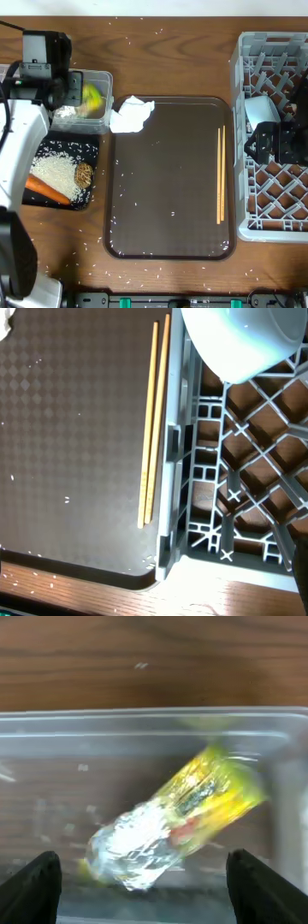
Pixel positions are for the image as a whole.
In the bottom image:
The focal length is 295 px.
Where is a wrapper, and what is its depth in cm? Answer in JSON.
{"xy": [177, 820], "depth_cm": 20.9}
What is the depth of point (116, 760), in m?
0.267
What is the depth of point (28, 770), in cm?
27.9
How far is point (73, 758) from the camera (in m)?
0.274
